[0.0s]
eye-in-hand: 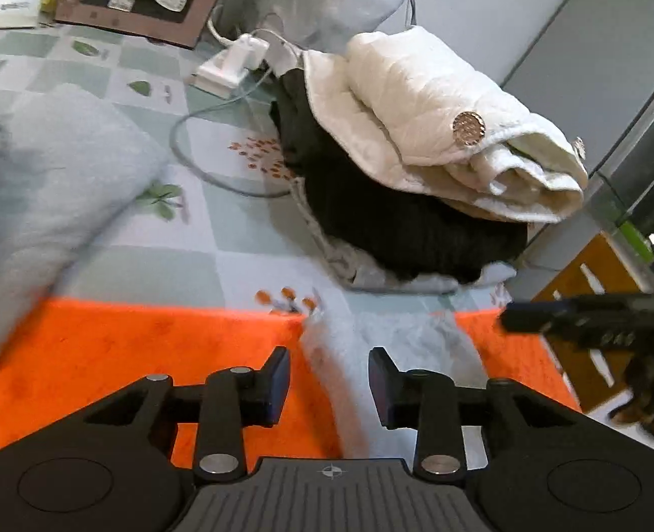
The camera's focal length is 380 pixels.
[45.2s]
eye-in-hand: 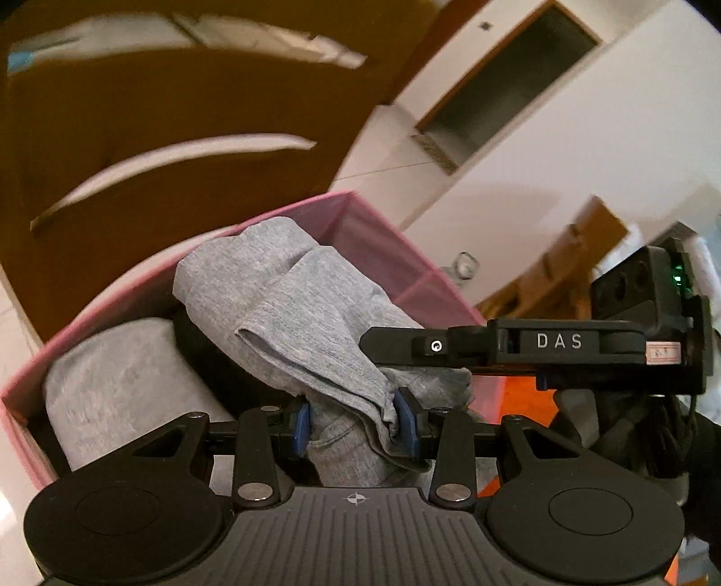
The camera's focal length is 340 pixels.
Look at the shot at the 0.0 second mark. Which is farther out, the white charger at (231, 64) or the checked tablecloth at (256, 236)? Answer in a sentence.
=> The white charger is the more distant one.
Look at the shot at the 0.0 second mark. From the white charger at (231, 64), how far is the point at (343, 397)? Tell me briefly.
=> Estimated: 43.4 centimetres.
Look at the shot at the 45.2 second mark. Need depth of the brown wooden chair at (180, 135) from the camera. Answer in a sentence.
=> It's about 22.5 centimetres away.
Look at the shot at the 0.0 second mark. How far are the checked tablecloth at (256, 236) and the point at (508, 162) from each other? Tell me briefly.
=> Best guess: 20.1 centimetres.
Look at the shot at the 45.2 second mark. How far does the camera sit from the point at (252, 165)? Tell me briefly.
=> Roughly 30.8 centimetres from the viewpoint.
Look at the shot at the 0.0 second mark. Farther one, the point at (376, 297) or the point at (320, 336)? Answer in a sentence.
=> The point at (376, 297) is more distant.
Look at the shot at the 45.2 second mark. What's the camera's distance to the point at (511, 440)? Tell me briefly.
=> Roughly 7.9 centimetres.
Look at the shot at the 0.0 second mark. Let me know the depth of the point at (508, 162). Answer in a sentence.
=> It's about 23.2 centimetres away.
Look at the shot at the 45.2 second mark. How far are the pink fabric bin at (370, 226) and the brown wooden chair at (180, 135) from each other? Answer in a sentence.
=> I'd say 24.8 centimetres.
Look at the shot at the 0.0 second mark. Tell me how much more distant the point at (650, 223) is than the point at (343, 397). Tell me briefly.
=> Just about 100.6 centimetres.
